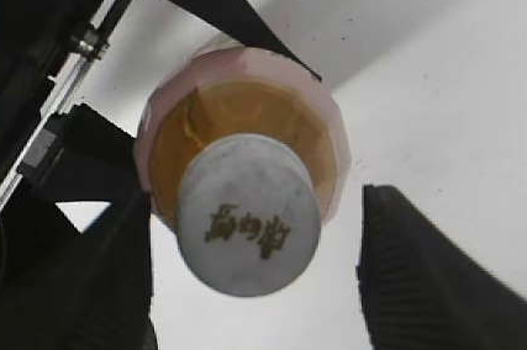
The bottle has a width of 56 millimetres.
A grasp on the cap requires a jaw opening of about 27 millimetres.
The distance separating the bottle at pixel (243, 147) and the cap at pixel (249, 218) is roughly 13 millimetres.
